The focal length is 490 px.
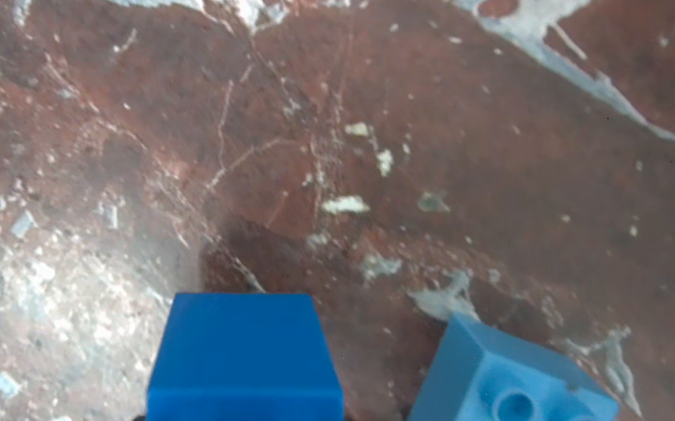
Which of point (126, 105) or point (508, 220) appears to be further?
point (508, 220)

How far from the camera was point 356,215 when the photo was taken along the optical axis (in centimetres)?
12.8

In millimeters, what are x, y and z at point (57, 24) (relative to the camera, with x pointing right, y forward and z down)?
(-68, 105, -42)

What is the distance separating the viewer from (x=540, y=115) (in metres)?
0.130

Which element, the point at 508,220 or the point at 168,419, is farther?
the point at 508,220

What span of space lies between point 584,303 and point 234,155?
9.6 centimetres

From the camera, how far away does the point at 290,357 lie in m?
0.091

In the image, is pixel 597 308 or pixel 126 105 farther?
pixel 597 308

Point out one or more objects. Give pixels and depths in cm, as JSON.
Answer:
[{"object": "squarish blue brick", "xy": [243, 359], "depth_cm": 8.8}]

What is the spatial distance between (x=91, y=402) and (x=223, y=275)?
50 mm

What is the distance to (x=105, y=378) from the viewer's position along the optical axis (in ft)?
0.418

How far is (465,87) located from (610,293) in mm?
62

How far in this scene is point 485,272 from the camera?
13.7 cm

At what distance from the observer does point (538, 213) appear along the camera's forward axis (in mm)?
135

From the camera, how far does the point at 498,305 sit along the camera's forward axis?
0.140m

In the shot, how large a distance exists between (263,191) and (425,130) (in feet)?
0.138

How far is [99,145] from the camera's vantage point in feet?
0.372

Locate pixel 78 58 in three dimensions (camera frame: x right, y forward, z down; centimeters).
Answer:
(-6.3, 10.8, -3.5)
